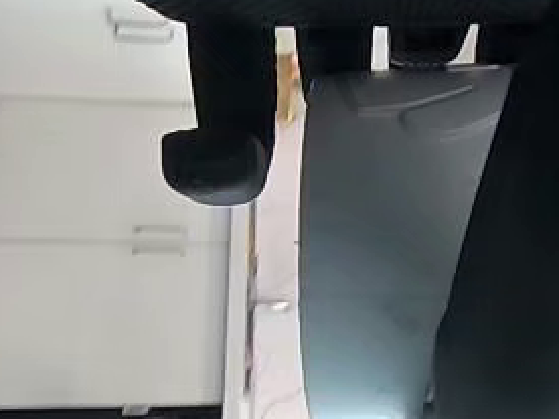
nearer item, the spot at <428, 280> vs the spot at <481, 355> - The spot at <481, 355>.
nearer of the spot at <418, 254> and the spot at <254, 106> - The spot at <418, 254>.
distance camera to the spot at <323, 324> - 9.9 cm.
